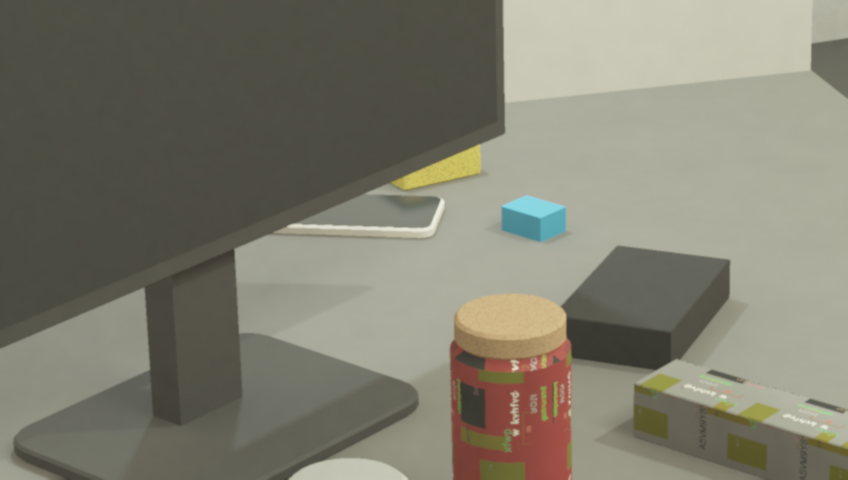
* **more distant: the jar at column 511, row 390 or the block at column 533, row 218:** block
* **the box at column 645, row 306 camera range (meters):** 1.83
* **the box at column 645, row 306 to the surface at column 825, row 477 straight line (meters):** 0.24
